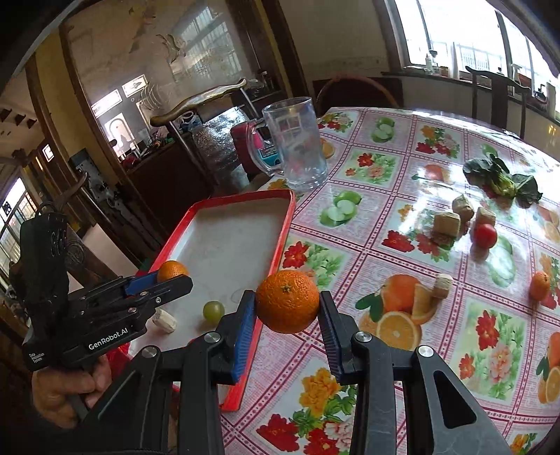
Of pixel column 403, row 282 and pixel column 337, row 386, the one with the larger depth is pixel column 403, row 282.
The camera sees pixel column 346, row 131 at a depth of 41 centimeters.
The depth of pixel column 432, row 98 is 96 centimeters.
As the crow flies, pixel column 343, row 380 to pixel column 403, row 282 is 17 centimeters.
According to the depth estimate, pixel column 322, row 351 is 18 centimeters from the camera.
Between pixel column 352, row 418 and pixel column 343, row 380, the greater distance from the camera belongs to pixel column 352, row 418.
